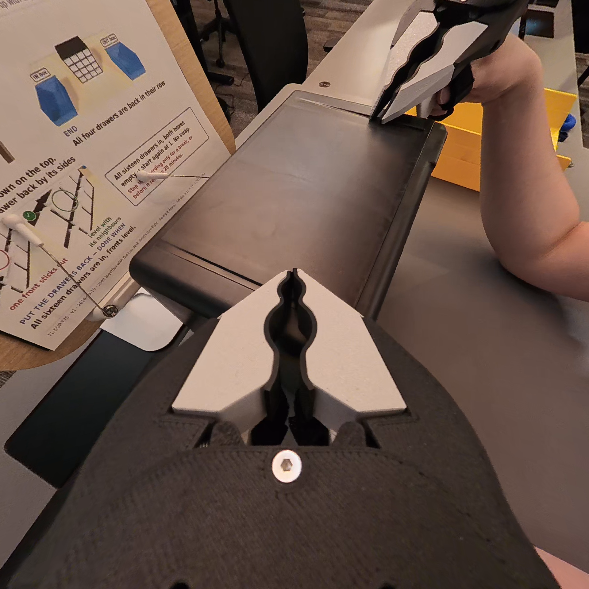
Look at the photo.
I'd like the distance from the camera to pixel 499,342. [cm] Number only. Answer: 35.4
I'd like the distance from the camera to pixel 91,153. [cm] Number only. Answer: 20.9
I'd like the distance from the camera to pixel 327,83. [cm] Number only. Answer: 75.3
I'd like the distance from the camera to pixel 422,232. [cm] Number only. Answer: 44.8
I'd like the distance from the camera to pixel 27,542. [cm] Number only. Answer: 25.9
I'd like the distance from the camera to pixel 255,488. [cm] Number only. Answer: 4.7
